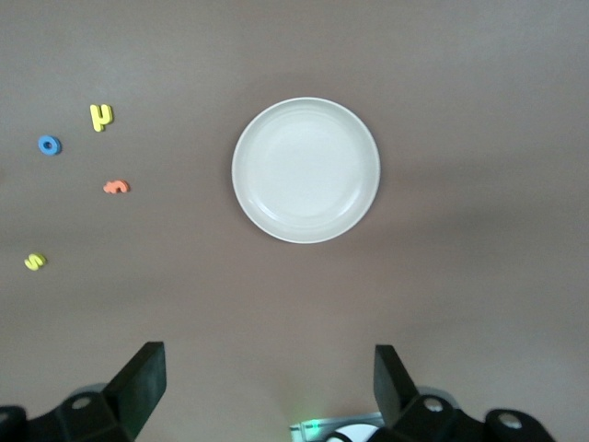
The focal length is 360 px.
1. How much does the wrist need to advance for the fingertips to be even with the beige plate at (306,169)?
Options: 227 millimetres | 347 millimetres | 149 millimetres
347 millimetres
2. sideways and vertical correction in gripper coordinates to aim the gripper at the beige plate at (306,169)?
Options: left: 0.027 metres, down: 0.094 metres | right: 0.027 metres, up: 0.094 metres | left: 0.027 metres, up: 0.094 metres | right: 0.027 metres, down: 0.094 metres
right: 0.027 metres, up: 0.094 metres
